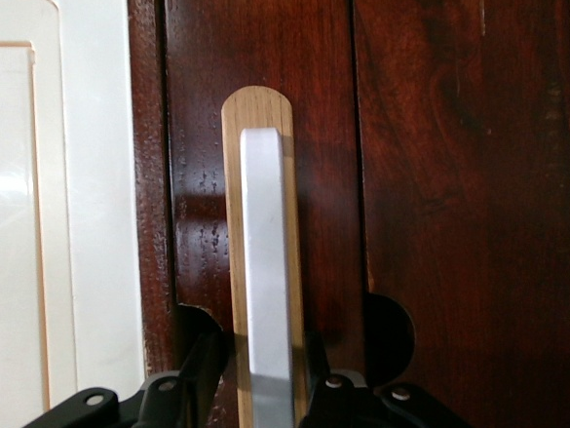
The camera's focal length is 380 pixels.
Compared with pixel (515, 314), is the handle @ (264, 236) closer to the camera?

Yes.

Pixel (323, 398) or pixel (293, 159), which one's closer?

pixel (323, 398)

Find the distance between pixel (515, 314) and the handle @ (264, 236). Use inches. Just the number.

4.8

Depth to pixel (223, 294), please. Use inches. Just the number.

6.3

